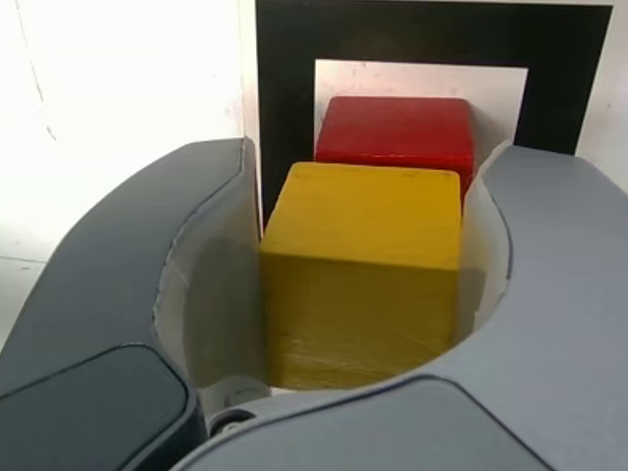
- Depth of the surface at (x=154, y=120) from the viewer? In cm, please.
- 20.7 cm
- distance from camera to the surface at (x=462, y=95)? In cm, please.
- 18.9 cm
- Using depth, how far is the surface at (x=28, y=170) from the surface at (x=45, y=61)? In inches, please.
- 1.8 in
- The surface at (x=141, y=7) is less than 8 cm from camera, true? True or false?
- False
